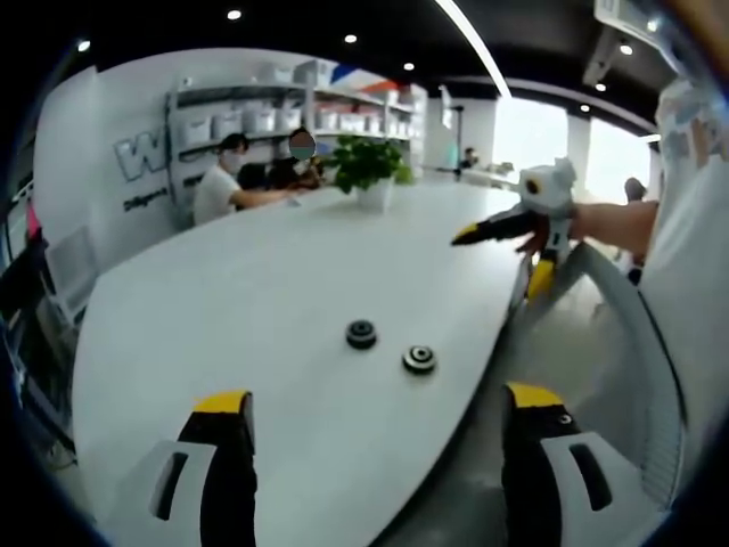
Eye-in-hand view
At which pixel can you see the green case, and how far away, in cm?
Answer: There isn't a green case in this view.
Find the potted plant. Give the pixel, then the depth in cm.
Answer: 367,165, 82.9 cm
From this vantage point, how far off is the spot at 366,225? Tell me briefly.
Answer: Maybe 78.0 cm.
